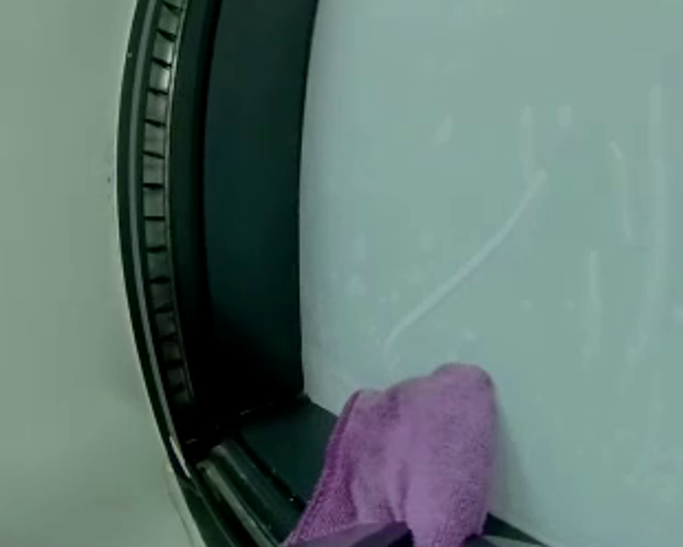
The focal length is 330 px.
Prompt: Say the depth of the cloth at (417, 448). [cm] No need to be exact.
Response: 10 centimetres

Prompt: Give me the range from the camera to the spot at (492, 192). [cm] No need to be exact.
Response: 11 centimetres

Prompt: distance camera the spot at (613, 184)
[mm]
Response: 76 millimetres

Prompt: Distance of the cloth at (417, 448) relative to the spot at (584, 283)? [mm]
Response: 79 millimetres

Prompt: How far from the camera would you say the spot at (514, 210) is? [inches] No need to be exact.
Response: 4 inches

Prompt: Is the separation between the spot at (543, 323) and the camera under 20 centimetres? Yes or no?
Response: yes

